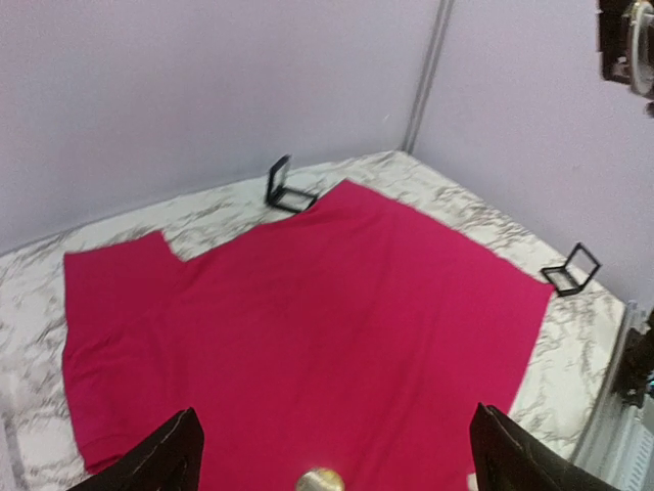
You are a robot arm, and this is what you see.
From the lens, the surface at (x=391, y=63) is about 74 cm away.
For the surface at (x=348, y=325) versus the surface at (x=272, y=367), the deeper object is the surface at (x=348, y=325).
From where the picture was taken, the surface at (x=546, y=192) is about 69 cm away.
